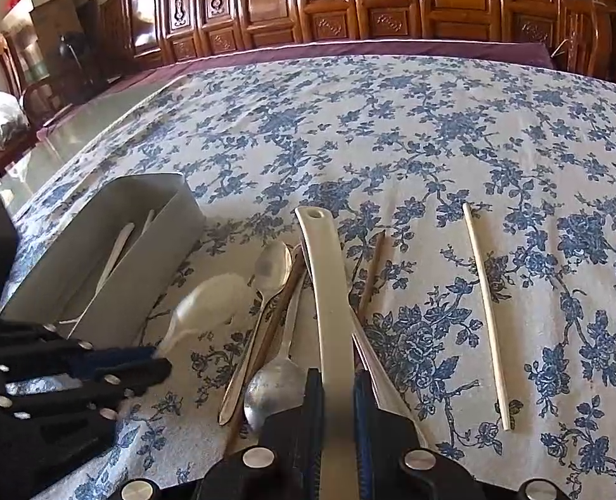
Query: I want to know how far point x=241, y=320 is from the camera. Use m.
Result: approximately 0.274 m
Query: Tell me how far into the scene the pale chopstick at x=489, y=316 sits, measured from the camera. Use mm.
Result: approximately 228 mm
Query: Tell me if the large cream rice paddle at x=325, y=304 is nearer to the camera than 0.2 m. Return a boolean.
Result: true
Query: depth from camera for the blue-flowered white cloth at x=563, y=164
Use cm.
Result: approximately 33.5 cm
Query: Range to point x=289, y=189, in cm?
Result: approximately 38.2 cm
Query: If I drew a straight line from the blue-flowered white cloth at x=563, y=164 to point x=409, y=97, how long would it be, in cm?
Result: approximately 23.7 cm
